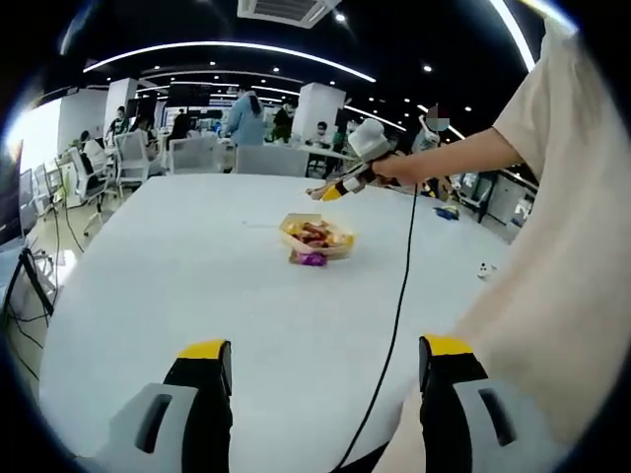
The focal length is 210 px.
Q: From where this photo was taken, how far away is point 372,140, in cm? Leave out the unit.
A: 35.0
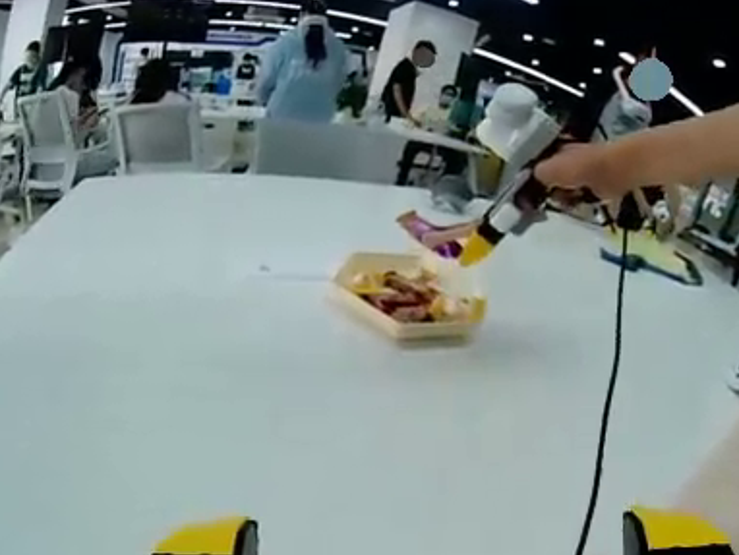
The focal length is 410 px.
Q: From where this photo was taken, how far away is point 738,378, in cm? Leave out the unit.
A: 50.0
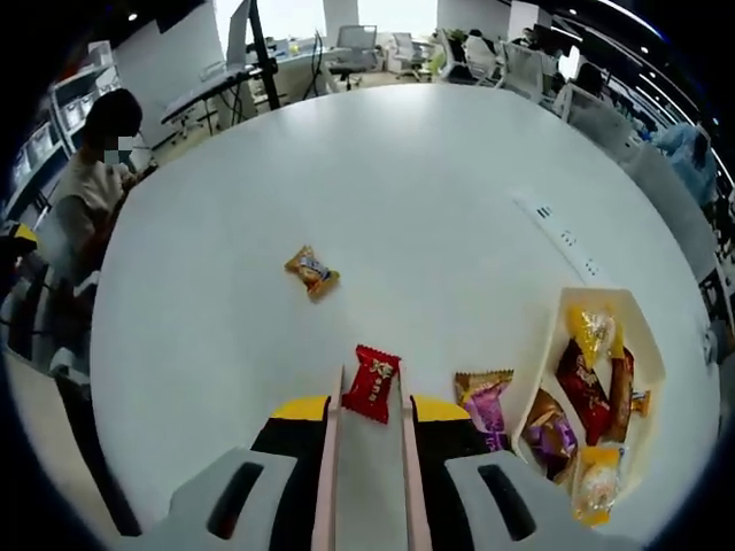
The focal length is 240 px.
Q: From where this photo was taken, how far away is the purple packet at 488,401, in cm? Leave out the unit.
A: 12.0
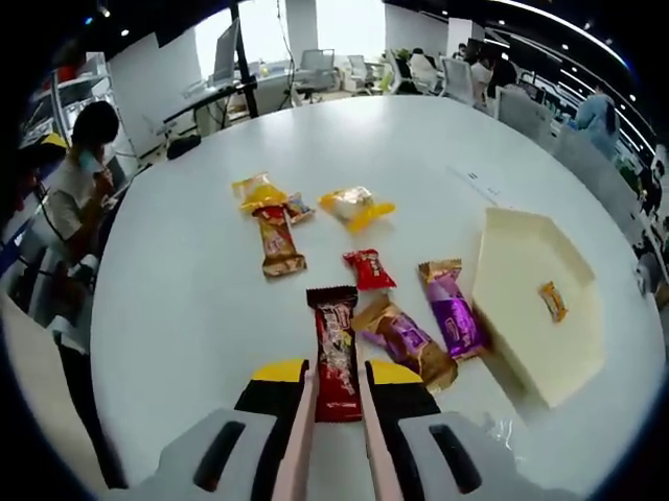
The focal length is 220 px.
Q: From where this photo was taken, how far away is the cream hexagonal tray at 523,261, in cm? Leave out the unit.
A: 17.5
